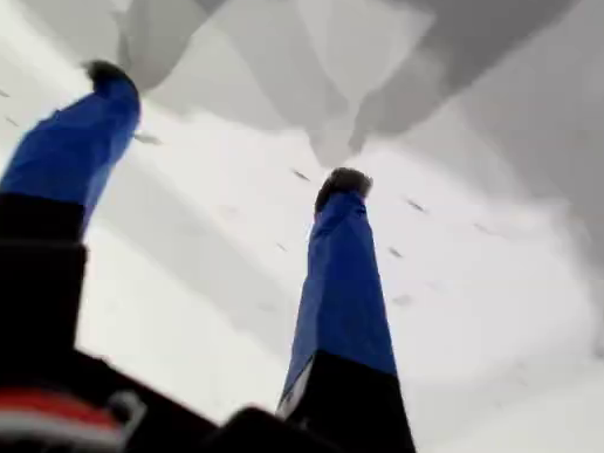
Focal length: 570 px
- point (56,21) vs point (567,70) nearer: point (567,70)
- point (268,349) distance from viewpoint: 27.9 centimeters
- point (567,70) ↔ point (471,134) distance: 2.8 centimeters
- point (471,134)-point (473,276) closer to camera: point (471,134)
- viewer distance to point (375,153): 16.9 centimeters
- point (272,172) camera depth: 18.6 centimeters
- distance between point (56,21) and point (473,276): 15.3 centimeters
